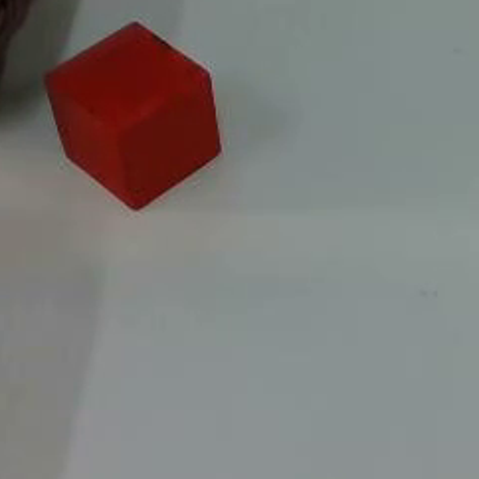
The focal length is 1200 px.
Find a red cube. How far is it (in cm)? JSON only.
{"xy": [135, 111], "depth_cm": 48.9}
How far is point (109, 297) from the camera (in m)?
0.49
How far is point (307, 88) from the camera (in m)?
0.57
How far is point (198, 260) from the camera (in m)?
0.50
